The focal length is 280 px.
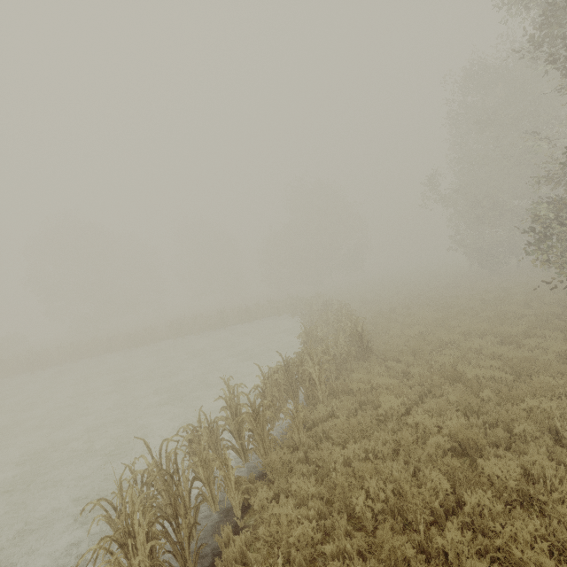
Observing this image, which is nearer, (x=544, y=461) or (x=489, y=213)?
(x=544, y=461)

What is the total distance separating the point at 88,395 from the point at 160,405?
21.1 feet

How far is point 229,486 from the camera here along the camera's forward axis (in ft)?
17.9

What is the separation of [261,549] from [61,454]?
9681 mm

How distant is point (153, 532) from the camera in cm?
437

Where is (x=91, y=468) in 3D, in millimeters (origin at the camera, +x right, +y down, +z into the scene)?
(-6078, 5854, 8984)

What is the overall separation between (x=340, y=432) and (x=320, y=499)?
183 centimetres

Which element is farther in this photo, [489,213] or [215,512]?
[489,213]

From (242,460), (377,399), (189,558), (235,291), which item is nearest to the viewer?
(189,558)

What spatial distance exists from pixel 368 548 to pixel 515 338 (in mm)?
9957

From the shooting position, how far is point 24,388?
20.0 metres

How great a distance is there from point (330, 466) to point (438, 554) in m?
2.02

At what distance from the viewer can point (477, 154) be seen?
2236 cm

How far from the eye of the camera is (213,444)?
7113 millimetres

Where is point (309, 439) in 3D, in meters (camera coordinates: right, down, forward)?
(0.64, 3.85, 6.99)

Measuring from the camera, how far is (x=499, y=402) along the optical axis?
23.2ft

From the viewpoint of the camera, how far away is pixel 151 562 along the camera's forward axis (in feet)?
12.9

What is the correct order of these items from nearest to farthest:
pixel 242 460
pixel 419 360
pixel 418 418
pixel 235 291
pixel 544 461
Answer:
1. pixel 544 461
2. pixel 418 418
3. pixel 242 460
4. pixel 419 360
5. pixel 235 291

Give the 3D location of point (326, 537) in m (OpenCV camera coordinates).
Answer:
(0.73, 4.32, 4.82)

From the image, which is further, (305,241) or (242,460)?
(305,241)
